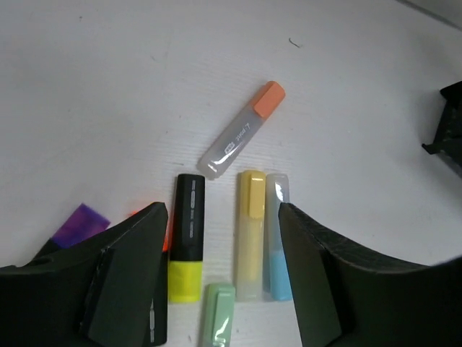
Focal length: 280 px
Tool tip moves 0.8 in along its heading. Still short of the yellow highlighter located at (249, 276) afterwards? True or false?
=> False.
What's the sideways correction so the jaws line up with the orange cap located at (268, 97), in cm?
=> 4.1 cm right, more or less.
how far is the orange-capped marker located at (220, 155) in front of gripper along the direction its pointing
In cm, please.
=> Approximately 9.6 cm.
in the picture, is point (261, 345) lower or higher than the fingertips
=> Point (261, 345) is lower in the picture.
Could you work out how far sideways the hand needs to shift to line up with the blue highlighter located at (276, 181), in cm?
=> Just about 4.8 cm right.
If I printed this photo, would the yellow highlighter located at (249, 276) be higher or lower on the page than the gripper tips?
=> The yellow highlighter located at (249, 276) is lower in the photo.
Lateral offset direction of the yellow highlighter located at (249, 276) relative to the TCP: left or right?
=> Hmm, right.
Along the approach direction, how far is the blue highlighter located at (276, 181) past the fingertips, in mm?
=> It's 87 mm.
